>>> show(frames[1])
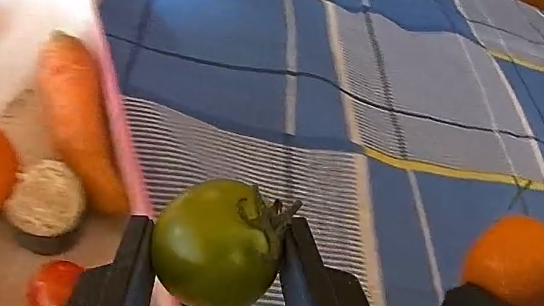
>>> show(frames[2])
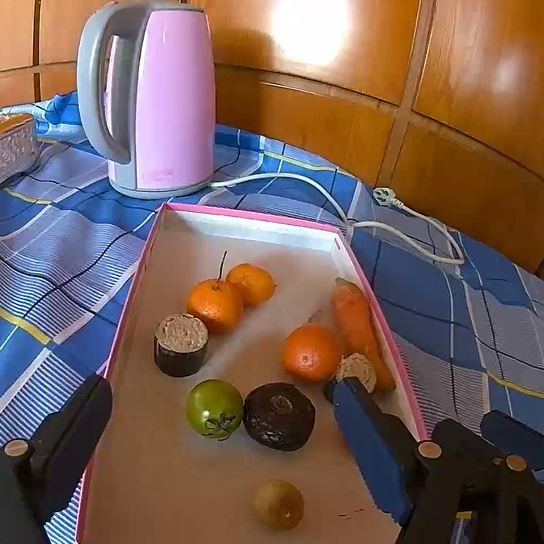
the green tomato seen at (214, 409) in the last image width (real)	31 millimeters
